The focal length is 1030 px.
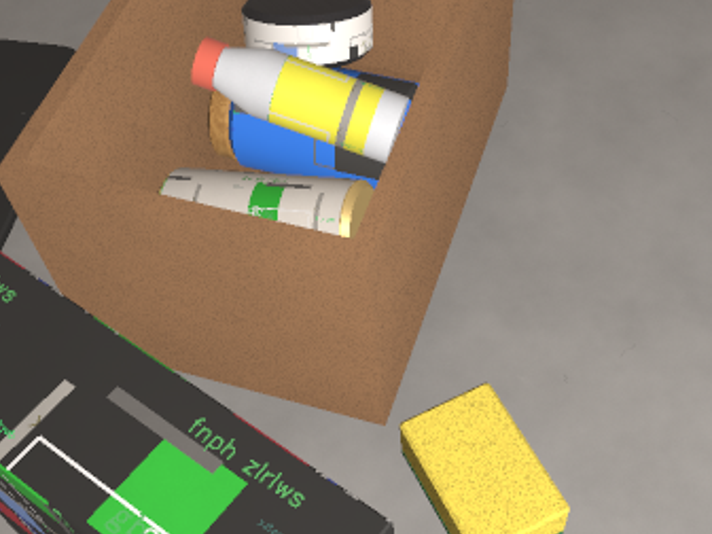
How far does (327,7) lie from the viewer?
672 millimetres

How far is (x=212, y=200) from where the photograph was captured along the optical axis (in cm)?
62.8

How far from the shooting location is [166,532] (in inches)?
11.36

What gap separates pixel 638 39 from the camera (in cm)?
80.6

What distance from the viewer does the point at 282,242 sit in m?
0.499

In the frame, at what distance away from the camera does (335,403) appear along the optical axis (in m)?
0.622

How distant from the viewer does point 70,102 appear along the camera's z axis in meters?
0.571

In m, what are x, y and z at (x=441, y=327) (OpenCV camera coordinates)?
(0.055, 0.039, 0.663)

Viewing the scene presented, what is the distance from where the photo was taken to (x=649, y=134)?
748 millimetres

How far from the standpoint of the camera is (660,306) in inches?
26.03
